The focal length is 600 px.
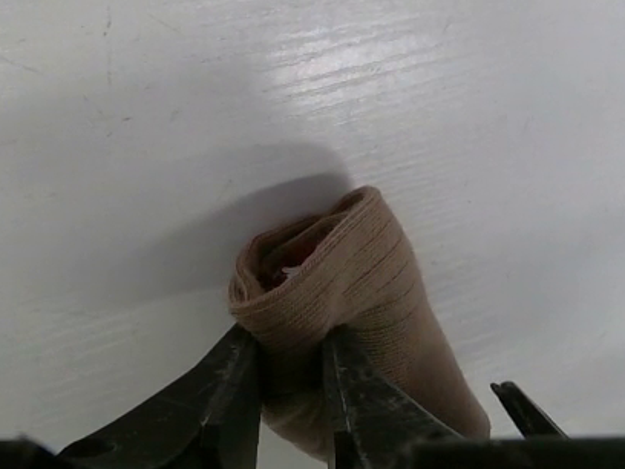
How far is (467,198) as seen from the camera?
0.18 metres

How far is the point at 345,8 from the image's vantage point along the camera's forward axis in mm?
135

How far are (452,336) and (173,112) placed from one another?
12.5 cm

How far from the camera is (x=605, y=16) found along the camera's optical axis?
0.16 meters

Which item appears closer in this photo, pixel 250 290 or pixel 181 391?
pixel 181 391

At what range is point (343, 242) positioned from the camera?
140mm

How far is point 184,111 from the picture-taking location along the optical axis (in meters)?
0.13

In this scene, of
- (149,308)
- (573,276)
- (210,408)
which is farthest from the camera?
(573,276)

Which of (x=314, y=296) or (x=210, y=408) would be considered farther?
(x=314, y=296)

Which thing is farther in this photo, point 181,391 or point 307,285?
point 307,285

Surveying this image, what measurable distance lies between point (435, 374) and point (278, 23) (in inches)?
3.87

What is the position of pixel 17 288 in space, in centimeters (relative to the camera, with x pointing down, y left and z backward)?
(1.3, 6.9, -14.0)

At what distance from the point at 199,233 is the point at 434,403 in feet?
0.26

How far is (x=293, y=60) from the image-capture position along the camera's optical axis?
0.14 m

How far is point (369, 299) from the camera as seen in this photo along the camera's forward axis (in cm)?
14.6

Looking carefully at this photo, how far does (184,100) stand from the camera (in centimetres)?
13.2

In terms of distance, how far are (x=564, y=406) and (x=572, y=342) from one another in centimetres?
4.2

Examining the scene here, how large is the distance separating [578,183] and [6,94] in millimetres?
162

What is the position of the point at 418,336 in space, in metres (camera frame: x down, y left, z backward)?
(0.027, -0.028, -0.157)

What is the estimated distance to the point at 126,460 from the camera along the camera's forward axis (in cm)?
6.5

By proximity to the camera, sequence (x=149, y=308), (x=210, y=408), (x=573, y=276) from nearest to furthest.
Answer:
(x=210, y=408) → (x=149, y=308) → (x=573, y=276)

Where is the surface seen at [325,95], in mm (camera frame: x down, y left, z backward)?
(-33, -3, -144)

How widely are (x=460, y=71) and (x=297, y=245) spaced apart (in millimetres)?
61
